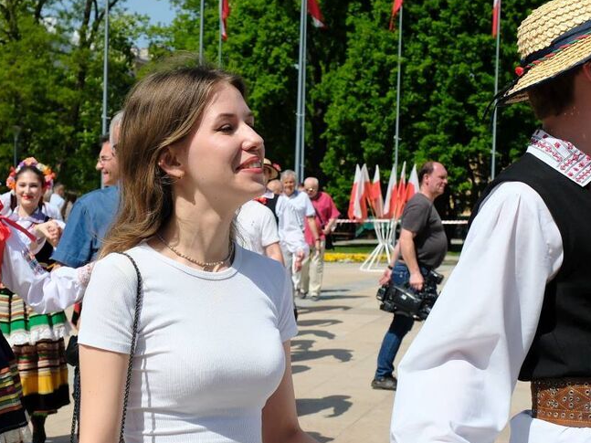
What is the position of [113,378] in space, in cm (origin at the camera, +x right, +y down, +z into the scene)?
(-35, 30, 212)

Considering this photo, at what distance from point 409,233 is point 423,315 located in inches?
27.1

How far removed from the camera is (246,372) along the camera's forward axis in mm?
2216

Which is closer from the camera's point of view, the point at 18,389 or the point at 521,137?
the point at 18,389

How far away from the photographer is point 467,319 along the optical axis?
2.35 m

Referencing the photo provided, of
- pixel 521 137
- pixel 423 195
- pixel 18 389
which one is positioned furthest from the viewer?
pixel 521 137

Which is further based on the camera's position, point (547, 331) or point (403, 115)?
point (403, 115)

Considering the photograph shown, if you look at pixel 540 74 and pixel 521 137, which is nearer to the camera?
pixel 540 74

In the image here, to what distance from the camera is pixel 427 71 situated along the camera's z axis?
36.2m

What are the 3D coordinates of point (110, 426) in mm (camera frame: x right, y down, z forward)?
(-353, 389, 2095)

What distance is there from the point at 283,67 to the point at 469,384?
1412 inches

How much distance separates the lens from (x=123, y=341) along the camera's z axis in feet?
6.98

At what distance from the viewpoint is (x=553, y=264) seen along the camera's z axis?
239cm

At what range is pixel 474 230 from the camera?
8.04 feet

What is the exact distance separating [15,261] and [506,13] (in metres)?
32.8

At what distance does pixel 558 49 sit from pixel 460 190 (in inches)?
1327

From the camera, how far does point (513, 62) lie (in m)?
36.2

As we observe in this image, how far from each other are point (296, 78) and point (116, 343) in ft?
119

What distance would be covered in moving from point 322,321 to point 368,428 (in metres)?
6.82

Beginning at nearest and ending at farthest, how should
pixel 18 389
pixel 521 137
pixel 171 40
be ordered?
1. pixel 18 389
2. pixel 521 137
3. pixel 171 40

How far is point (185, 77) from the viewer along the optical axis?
2333 millimetres

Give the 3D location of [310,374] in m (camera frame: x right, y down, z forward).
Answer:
(0.13, 1.38, 10.07)

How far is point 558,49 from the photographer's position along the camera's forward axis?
260 cm
